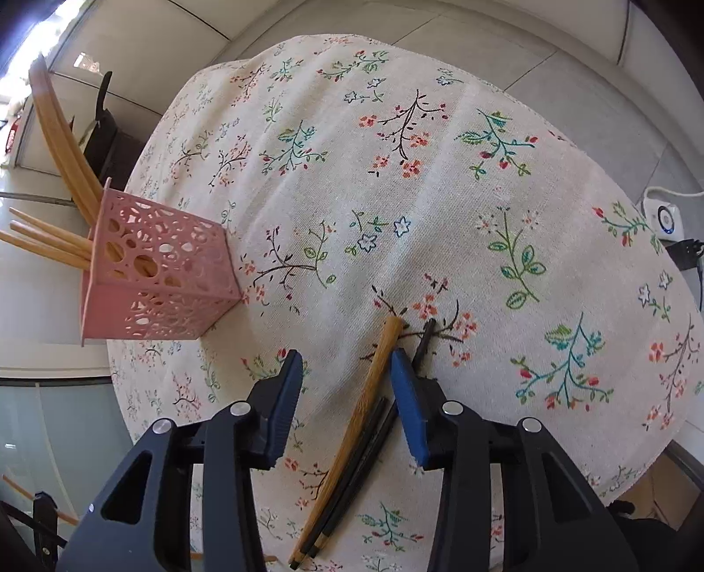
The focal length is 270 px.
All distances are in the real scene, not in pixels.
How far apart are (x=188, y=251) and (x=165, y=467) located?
134mm

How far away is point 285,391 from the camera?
0.299ft

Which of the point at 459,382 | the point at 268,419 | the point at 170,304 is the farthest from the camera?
the point at 170,304

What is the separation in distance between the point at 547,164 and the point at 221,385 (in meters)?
0.246

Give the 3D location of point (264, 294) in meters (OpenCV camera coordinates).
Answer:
(-0.051, 0.002, 0.161)

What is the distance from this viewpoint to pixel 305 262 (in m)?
0.151

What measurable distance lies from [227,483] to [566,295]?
13.7 cm

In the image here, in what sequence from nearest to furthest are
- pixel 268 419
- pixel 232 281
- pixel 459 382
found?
pixel 268 419
pixel 459 382
pixel 232 281

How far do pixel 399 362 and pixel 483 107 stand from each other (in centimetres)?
13.7

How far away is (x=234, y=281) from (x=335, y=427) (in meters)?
0.113

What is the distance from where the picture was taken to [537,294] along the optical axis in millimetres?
96

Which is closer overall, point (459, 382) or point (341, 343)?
point (459, 382)

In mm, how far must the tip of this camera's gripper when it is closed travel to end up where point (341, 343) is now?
13

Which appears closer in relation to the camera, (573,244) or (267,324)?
(573,244)

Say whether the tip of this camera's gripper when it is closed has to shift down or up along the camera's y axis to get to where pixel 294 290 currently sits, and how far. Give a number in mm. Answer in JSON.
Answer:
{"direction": "up", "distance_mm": 37}

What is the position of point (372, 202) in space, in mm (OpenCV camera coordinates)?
(13, -45, 132)

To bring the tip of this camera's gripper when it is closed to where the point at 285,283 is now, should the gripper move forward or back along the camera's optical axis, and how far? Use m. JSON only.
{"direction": "forward", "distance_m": 0.025}

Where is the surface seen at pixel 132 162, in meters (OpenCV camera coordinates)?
(-0.720, -0.430, 0.613)

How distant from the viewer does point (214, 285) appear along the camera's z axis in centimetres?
15.5

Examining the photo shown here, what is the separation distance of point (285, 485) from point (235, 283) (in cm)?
14.6

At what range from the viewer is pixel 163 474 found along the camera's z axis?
0.046m

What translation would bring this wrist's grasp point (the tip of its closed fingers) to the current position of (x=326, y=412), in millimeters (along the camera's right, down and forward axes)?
(-13, 30, 8)

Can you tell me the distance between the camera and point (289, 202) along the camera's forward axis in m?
0.158

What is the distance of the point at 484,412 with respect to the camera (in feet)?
0.334

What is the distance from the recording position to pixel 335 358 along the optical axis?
0.137 m

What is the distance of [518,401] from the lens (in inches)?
3.72

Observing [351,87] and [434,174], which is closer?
[434,174]
